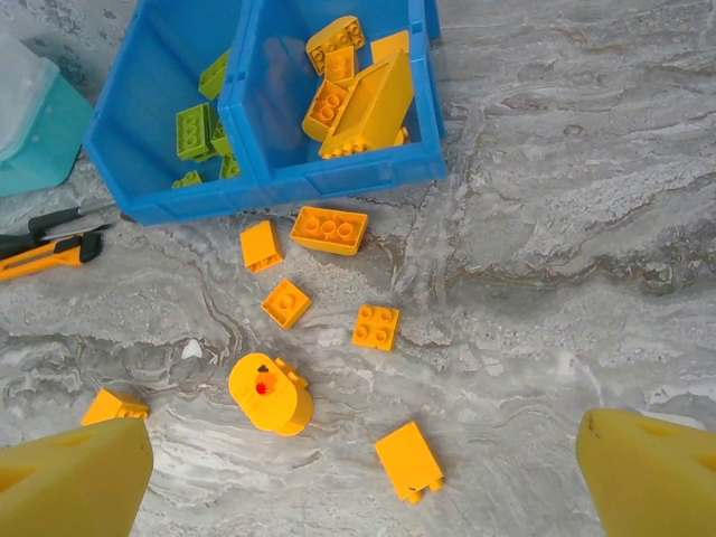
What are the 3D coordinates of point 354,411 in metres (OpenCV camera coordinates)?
(-0.004, 0.104, 0.319)

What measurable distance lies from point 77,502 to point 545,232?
0.33 m

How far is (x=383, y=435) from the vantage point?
30.5 cm

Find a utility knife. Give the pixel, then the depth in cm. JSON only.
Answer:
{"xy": [45, 255], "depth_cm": 49.2}

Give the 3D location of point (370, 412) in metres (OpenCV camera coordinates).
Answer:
(0.008, 0.103, 0.315)

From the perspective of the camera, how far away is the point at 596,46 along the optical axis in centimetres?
38.5

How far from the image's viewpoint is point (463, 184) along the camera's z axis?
0.37 meters

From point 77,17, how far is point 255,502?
0.61 m

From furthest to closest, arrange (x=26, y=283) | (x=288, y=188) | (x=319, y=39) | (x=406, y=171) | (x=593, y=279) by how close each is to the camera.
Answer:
(x=26, y=283) → (x=319, y=39) → (x=288, y=188) → (x=406, y=171) → (x=593, y=279)

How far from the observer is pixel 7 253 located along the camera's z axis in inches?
20.20

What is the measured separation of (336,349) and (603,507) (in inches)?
10.51

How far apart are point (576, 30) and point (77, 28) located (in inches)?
23.49

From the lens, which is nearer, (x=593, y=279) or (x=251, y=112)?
(x=593, y=279)

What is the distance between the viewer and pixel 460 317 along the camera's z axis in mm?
323

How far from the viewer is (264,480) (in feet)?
1.04

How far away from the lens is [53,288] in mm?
484

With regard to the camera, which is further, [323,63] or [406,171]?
[323,63]

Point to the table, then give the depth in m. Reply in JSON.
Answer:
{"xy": [559, 225], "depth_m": 0.327}

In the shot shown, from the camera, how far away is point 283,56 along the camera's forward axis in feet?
1.36
